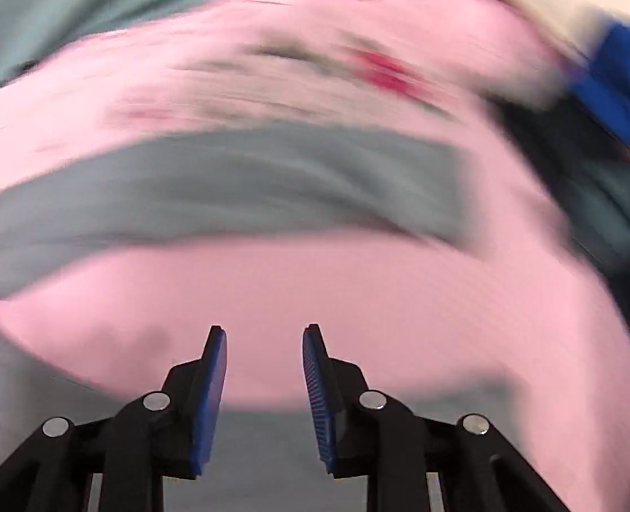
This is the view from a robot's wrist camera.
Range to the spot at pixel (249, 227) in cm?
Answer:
25.0 centimeters
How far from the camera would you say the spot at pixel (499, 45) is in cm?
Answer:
38.5 centimeters
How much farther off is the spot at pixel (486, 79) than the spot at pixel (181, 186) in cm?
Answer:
9.1 centimeters
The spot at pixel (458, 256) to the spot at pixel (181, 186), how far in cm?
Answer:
22.6 centimeters
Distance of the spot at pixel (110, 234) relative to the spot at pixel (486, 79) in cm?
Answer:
45.2 centimeters
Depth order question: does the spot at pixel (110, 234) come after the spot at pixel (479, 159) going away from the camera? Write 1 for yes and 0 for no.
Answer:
0
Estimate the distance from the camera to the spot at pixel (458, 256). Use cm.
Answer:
24.6 centimeters
